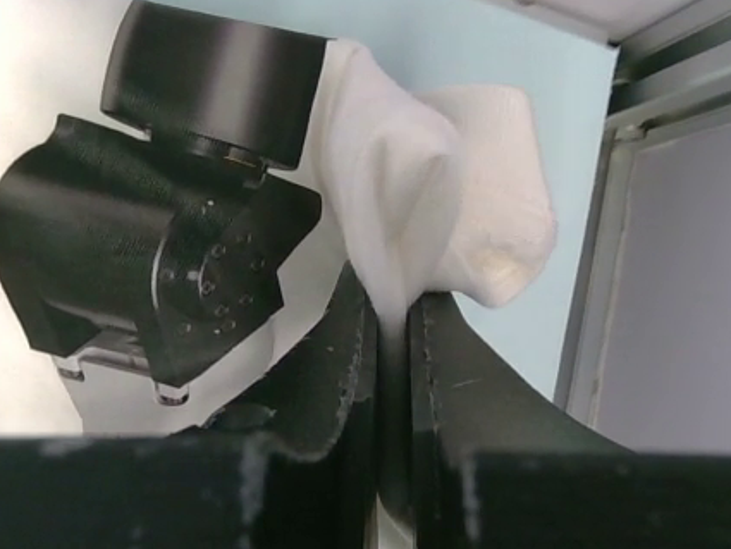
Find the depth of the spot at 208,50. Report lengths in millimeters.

Relative to the camera, the spot at 208,50 sits at a depth of 166 mm.

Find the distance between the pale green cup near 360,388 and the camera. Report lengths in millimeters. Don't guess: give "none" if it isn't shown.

none

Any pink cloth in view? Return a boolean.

False

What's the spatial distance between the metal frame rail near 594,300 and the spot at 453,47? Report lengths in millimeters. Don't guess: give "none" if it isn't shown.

The distance from the metal frame rail near 594,300 to the spot at 453,47 is 122 mm.

